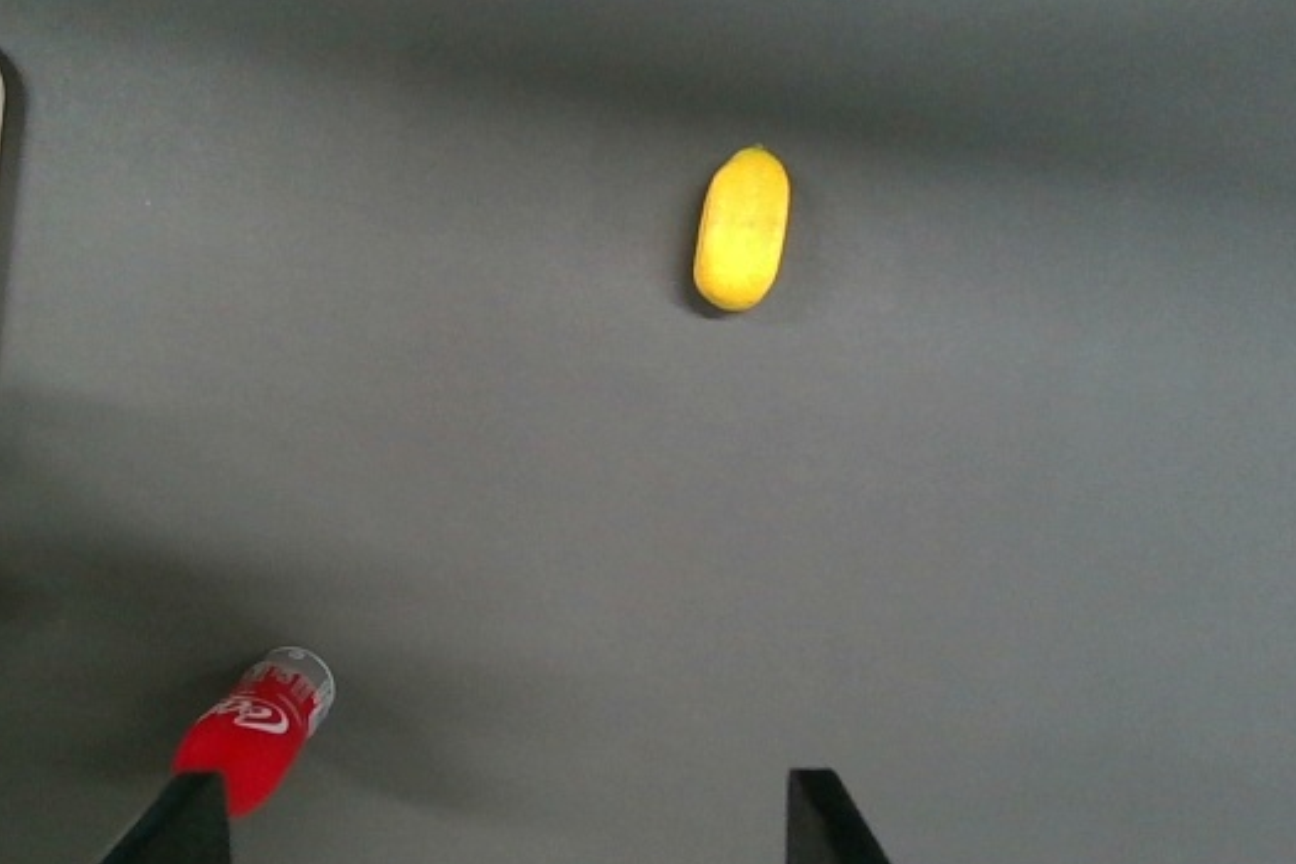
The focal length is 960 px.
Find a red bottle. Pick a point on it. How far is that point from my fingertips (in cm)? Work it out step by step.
Where the fingertips would meet: pixel (497, 789), depth: about 15.5 cm
Red bottle: pixel (257, 731), depth: about 47.8 cm
Forward = object depth - fingertip depth = 47.8 - 15.5 = 32.3 cm
Right of the fingertips: about -14.1 cm
Down from the fingertips: about 8.2 cm
Straight-line distance = sqrt(forward^2 + right^2 + down^2) = sqrt(32.3^2 + (-14.1)^2 + 8.2^2) = 36.2 cm
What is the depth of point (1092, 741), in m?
0.59
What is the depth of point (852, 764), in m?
0.60
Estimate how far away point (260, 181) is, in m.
0.55
